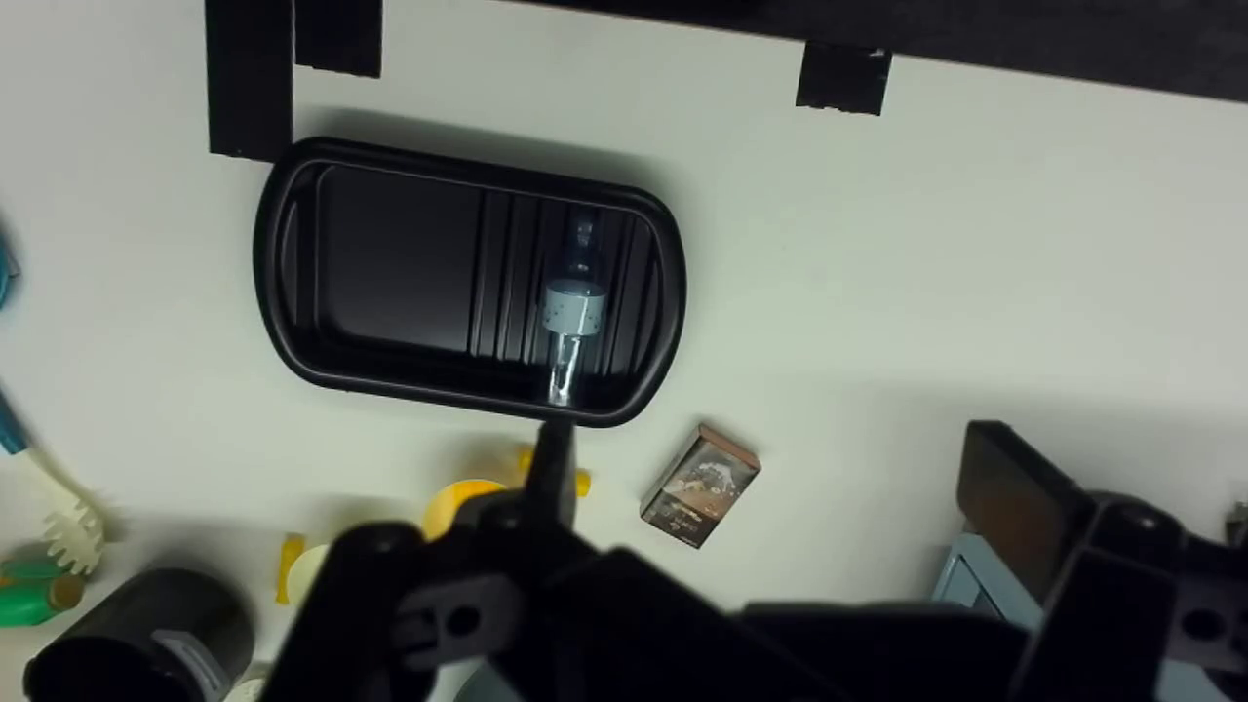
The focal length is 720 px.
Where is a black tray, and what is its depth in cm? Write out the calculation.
Location: (409, 237)
Edge pixels: (254, 250), (683, 319)
Span in the image = √((683 - 254)² + (319 - 250)²) = 435 px
Physical span ≈ 25.5 cm
Distance from the camera = focal length · physical span / span in the image = 720 · 25.5 / 435 = 42.2 cm
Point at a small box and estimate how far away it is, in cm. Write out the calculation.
Location: (708, 476)
Edge pixels: (665, 531), (733, 443)
Span in the image = √((733 - 665)² + (531 - 443)²) = 111 px
Physical span ≈ 7.8 cm
Distance from the camera = focal length · physical span / span in the image = 720 · 7.8 / 111 = 50.6 cm
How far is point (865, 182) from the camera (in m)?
0.425
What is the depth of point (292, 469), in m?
0.503
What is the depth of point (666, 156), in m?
0.422
